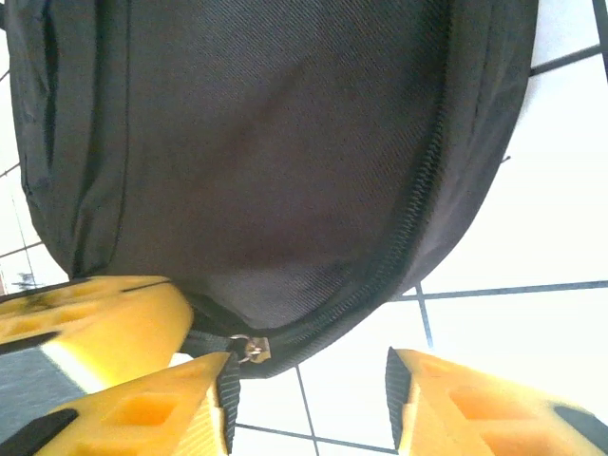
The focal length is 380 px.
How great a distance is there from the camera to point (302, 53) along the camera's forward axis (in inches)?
5.30

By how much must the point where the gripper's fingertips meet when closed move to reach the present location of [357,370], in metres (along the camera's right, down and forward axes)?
(0.033, 0.055, 0.150)

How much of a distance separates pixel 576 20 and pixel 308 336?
17.2 cm

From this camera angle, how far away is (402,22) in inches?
4.53

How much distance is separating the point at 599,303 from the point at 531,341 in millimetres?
35

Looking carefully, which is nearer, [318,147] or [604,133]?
[318,147]

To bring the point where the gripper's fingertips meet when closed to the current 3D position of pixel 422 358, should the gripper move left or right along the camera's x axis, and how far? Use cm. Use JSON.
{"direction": "right", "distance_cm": 2.4}

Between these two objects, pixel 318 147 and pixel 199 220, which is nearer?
pixel 318 147

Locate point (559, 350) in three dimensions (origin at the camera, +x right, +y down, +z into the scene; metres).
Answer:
(0.124, 0.057, 0.180)

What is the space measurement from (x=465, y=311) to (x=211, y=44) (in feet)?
0.594

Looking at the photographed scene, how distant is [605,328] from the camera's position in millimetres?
169

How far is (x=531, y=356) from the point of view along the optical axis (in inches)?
7.36

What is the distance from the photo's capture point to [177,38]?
0.559 feet

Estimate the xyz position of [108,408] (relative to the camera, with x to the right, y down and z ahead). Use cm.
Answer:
(-3.4, 3.1, 6.5)

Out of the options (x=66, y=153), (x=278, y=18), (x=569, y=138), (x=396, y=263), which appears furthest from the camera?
(x=66, y=153)

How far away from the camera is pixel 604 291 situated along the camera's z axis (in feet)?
0.548

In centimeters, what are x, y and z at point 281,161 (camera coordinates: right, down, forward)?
(-0.9, -2.7, 14.7)

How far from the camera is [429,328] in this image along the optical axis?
8.38 inches

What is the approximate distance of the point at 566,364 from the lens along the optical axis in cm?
17.9

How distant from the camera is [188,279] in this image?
18.0cm

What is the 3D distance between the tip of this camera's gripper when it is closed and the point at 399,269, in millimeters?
43

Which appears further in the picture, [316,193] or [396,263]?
[316,193]

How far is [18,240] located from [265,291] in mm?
496

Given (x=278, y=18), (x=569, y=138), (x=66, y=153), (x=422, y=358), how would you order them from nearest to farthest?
(x=422, y=358) → (x=278, y=18) → (x=569, y=138) → (x=66, y=153)

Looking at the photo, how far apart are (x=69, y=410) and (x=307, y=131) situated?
109 mm

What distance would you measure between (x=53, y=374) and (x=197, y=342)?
0.250ft

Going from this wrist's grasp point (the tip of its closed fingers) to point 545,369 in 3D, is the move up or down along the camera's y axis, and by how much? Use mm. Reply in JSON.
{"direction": "down", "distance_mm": 34}
